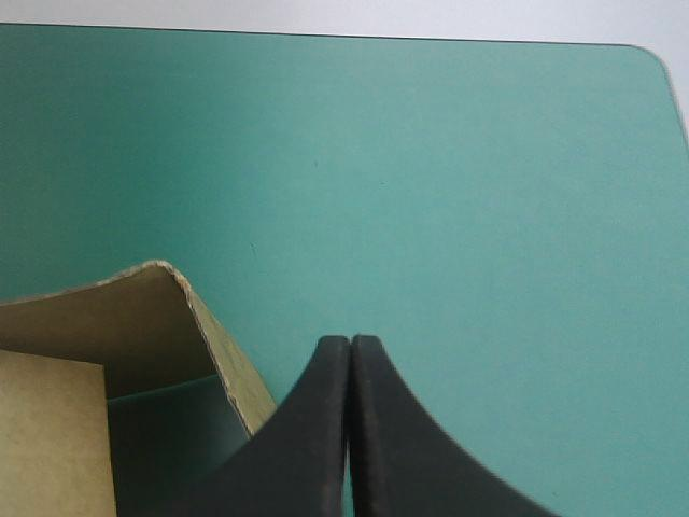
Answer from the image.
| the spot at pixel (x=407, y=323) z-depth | 383 mm |
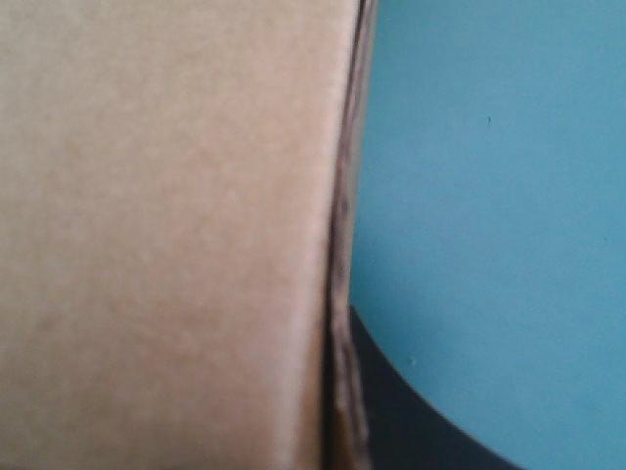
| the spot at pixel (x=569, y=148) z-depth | 316 mm |
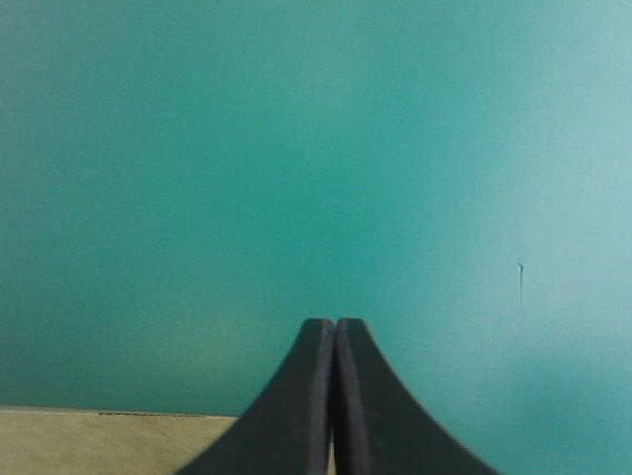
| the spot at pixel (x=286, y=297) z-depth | 305 mm |
